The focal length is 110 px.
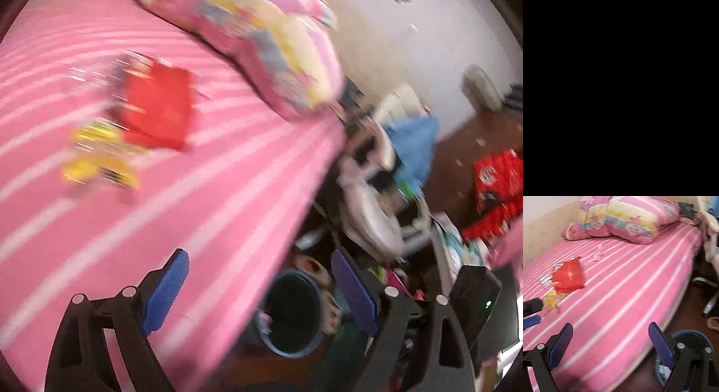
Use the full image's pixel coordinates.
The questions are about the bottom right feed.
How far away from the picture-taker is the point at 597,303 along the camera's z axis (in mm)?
315

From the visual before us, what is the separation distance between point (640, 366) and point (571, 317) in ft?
1.819

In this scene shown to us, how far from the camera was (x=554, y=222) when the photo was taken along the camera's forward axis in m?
1.216

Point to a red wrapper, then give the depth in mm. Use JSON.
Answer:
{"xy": [568, 276], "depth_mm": 372}

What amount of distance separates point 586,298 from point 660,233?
0.645 meters

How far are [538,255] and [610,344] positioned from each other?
1461 millimetres

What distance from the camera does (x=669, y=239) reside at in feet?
1.794

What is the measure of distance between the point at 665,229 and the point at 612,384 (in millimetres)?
939

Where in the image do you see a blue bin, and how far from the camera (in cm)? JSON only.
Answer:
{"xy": [691, 338], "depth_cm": 39.9}

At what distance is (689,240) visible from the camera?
0.547 meters

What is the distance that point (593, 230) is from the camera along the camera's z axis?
655 mm

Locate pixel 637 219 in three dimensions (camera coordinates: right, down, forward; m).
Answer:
(0.094, -0.377, 0.452)

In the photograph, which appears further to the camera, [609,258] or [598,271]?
[609,258]

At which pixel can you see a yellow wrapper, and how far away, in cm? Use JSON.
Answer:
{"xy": [552, 299], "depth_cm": 35.9}

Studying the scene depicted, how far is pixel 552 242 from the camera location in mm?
1354

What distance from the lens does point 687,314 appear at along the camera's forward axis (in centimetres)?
73.4

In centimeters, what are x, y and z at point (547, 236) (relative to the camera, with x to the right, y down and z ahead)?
(-114.4, -94.0, 123.9)

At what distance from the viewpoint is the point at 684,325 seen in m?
0.683

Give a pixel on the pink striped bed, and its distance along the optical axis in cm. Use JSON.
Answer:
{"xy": [628, 288], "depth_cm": 33.9}

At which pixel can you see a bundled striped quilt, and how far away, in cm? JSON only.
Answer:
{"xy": [624, 216], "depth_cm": 48.0}

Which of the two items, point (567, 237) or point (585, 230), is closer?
point (585, 230)

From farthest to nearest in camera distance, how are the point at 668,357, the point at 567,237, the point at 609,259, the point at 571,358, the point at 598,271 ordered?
the point at 567,237, the point at 609,259, the point at 598,271, the point at 571,358, the point at 668,357
